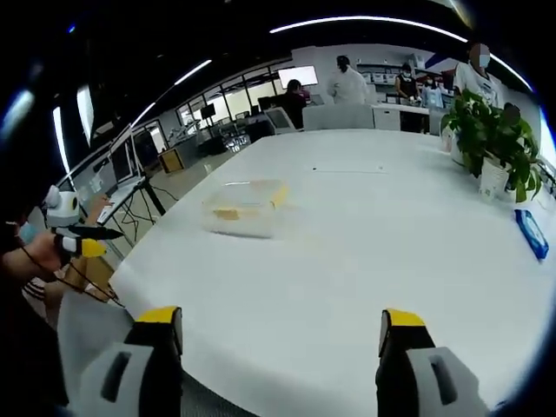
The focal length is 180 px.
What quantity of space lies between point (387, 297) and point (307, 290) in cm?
11.8

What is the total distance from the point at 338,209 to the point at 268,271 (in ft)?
0.641

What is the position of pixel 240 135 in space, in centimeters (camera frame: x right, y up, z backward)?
(-115.8, 255.7, -484.0)

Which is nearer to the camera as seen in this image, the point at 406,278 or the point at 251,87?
the point at 406,278

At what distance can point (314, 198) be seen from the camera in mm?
428

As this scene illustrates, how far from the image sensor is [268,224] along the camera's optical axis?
36.2 cm

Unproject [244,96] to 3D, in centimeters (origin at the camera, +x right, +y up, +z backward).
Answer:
(-113.9, 409.2, -481.6)

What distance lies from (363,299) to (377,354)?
0.081 metres

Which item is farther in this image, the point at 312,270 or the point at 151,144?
the point at 151,144

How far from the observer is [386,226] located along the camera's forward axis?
303mm

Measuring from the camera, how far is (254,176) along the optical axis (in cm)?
62.3

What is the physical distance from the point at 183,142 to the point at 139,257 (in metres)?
5.087

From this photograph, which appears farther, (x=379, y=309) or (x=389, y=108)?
(x=389, y=108)

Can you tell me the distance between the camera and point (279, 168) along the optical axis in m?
0.623

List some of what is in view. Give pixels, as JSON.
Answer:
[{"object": "plant", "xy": [493, 131]}]

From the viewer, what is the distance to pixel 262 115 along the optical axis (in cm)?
414.0

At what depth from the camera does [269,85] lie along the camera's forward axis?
15.039ft

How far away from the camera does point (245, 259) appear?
1.077 ft
